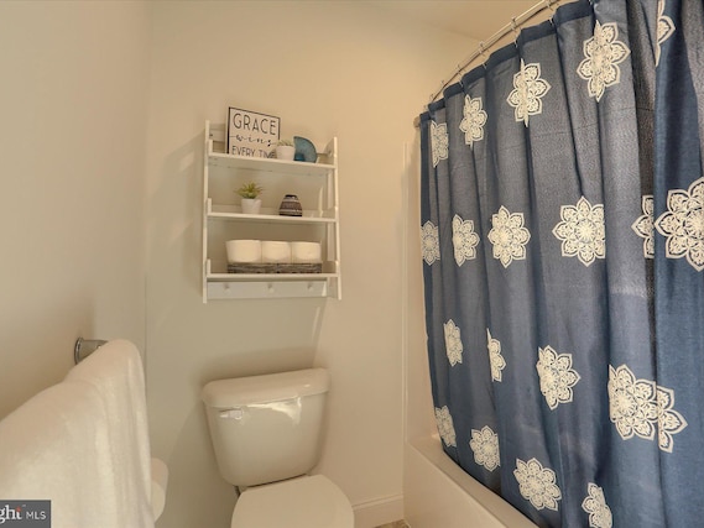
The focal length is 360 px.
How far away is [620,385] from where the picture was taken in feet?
2.72

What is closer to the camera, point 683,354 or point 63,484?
point 63,484

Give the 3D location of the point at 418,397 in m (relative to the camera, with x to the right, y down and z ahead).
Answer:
(0.33, 0.66, 1.78)

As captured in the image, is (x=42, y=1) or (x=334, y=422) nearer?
(x=42, y=1)

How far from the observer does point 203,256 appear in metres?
1.36

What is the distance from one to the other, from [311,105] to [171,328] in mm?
1131

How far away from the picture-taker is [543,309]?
3.40 ft

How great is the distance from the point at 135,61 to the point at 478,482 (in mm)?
1864

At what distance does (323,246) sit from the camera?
1643 millimetres

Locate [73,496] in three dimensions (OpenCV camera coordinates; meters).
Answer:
(-0.27, 0.23, 0.36)

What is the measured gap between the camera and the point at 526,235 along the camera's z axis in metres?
1.08

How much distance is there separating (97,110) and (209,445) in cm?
126

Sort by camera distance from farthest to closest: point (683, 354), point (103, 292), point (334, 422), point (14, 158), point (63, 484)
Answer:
point (334, 422)
point (103, 292)
point (683, 354)
point (14, 158)
point (63, 484)

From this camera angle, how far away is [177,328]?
4.77 ft

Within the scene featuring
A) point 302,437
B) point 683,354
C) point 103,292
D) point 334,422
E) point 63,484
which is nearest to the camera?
point 63,484

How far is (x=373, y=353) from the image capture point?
174 centimetres

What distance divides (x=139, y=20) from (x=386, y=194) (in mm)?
1139

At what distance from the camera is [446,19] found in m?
1.84

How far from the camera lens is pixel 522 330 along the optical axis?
42.9 inches

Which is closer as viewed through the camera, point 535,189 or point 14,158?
point 14,158

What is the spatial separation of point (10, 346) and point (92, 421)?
200mm

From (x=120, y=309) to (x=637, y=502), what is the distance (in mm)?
1423

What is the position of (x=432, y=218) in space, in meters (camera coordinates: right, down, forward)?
(0.35, -0.20, 1.54)
